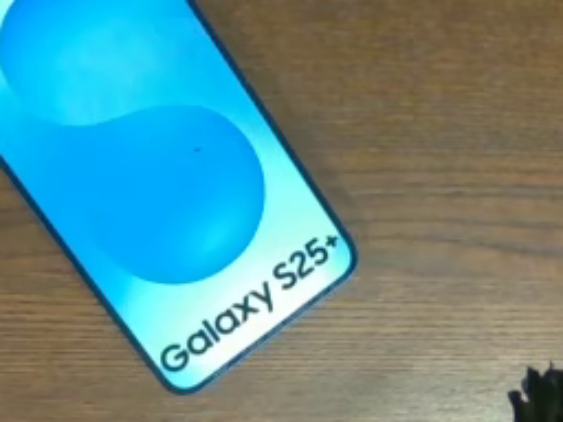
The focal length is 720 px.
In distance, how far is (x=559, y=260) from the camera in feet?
0.895

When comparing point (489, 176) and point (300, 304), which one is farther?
point (489, 176)

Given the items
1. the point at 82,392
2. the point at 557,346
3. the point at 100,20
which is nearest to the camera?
the point at 100,20

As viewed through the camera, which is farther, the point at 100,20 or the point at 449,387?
the point at 449,387

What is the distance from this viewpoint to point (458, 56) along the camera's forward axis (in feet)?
0.825

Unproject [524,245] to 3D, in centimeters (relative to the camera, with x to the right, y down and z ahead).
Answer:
(8.6, 1.2, 26.8)

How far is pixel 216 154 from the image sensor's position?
22.1cm

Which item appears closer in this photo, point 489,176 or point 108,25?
point 108,25

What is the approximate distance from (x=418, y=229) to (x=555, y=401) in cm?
15.9

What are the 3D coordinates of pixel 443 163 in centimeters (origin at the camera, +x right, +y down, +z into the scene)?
(5.5, -1.7, 25.4)

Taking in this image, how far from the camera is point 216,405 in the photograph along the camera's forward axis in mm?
240

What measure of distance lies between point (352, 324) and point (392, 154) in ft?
0.194

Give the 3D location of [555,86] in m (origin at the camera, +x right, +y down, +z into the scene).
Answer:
(0.097, -0.045, 0.264)

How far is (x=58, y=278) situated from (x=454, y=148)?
140 mm

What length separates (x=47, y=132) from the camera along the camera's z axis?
0.675 feet

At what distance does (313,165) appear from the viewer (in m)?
0.240

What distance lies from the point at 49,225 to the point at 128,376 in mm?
56

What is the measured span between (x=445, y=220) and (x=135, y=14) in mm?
127

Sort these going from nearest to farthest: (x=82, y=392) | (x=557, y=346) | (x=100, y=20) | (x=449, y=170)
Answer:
(x=100, y=20), (x=82, y=392), (x=449, y=170), (x=557, y=346)

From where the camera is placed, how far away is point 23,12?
0.653 feet

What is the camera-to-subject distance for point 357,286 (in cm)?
25.0

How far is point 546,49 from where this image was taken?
26.1 cm

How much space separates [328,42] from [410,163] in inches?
1.98
